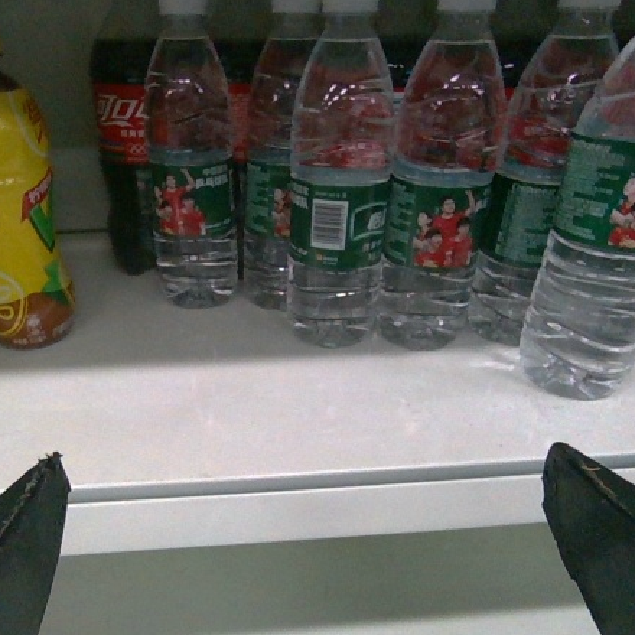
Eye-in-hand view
How far is the green label seen at (622, 199) laterally from where the fingertips are? Roughly is fine. Use a full sentence.
Answer: To line the gripper up with the green label seen at (622, 199), it needs to move 178 mm to the right.
How far does the hand have to reach forward to get level with the green label seen at (622, 199)? Roughly is fine. Use a full sentence.
Answer: Depth-wise, along the approach, the green label seen at (622, 199) lies in front of the fingers by 208 mm.
